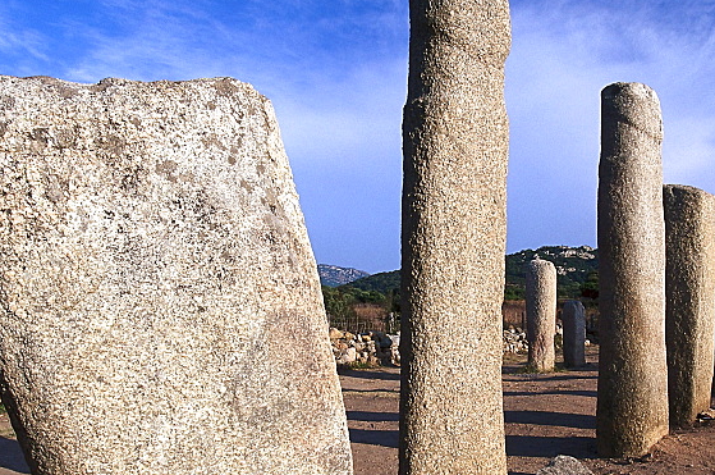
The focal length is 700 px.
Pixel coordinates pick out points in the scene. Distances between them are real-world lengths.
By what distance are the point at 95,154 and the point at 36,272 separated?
413 millimetres

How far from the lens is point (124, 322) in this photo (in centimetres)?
229

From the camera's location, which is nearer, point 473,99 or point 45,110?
point 45,110

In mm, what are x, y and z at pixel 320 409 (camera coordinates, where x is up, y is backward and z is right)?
(-648, -2623, -135)

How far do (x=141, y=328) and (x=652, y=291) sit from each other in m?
4.28

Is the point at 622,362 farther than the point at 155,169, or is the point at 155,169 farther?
the point at 622,362

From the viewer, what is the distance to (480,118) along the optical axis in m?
3.59

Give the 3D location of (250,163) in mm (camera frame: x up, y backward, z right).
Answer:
(262, -2586, -378)

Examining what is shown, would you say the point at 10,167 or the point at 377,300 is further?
the point at 377,300

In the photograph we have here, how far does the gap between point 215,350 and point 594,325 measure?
20.0 metres

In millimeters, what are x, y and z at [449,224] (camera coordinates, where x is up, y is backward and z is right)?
(61, -3474, 465)

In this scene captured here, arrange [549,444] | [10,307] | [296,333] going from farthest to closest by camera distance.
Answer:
[549,444] → [296,333] → [10,307]

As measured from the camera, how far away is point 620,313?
5.30 metres

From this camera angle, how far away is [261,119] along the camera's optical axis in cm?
266

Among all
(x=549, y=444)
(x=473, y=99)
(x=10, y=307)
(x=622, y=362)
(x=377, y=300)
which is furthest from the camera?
(x=377, y=300)

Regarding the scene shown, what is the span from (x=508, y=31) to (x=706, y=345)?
3918mm

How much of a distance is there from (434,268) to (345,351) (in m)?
11.4

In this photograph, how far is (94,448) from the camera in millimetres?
2203

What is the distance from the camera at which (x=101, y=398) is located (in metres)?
2.22

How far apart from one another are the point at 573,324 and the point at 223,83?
39.5ft

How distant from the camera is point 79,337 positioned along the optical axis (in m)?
2.23

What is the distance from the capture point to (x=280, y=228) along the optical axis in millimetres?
2628

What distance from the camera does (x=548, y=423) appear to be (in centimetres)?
725
